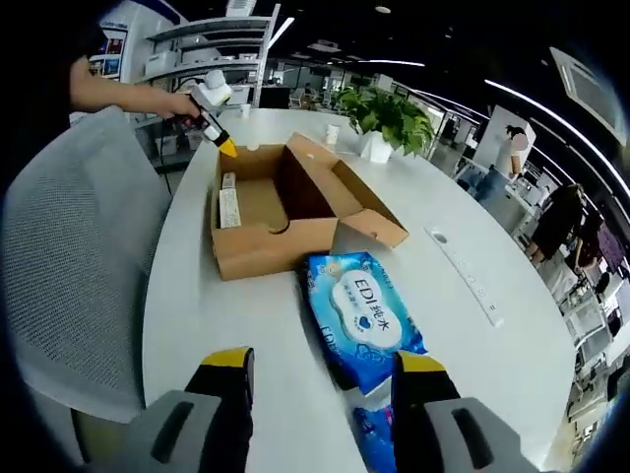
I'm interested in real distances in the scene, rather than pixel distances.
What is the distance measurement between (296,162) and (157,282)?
32.3cm

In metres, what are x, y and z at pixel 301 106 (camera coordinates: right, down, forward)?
(-0.552, -3.898, 4.493)

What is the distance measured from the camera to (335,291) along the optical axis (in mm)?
248

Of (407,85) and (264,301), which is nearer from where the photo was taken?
(264,301)

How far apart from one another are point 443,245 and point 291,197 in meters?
0.365

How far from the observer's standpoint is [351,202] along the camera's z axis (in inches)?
17.06

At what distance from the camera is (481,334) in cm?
28.0

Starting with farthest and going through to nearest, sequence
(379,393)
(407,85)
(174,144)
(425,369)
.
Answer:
(407,85)
(174,144)
(379,393)
(425,369)

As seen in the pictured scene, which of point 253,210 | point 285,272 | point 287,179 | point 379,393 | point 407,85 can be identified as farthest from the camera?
point 407,85

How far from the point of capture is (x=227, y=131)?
0.747m

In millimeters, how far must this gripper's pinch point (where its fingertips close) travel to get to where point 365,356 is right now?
93

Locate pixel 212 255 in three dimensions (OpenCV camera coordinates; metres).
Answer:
(-0.169, 0.002, 0.288)

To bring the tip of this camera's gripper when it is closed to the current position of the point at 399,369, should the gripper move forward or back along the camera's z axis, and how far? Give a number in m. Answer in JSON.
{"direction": "back", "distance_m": 0.043}

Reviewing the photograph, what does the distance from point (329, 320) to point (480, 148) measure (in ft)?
19.373

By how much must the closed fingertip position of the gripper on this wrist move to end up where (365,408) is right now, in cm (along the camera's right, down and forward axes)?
(3.1, 9.7, 3.4)

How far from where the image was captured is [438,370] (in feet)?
0.255

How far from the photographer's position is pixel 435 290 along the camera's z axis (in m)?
0.335

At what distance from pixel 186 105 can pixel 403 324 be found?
1.745 ft

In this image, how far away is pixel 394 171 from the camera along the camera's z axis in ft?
2.354

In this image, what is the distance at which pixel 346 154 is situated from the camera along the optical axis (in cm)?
73.5

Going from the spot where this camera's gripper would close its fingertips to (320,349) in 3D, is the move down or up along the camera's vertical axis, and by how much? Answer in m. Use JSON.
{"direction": "down", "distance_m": 0.057}

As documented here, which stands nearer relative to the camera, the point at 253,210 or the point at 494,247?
the point at 253,210

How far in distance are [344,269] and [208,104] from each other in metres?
0.419

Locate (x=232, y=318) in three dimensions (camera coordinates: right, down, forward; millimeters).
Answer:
(-110, 79, 231)

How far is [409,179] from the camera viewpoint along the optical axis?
0.701 metres

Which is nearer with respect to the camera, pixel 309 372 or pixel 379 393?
pixel 379 393

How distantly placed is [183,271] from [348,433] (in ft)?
0.988
